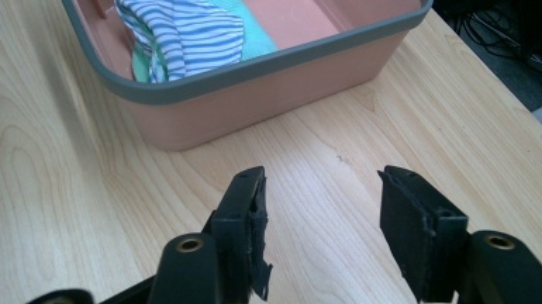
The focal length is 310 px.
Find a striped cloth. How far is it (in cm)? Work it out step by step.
Pixel: (189, 34)
Opposite edges: (135, 41), (242, 41)
Span in pixels = 242 - 135 = 107 px
Actual span ≈ 9.0 cm
Distance = focal length × actual span / span in pixels = 310 × 9.0 / 107 = 26.1 cm
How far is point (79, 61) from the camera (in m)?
0.267
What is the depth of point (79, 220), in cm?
21.3
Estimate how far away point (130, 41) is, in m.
0.283
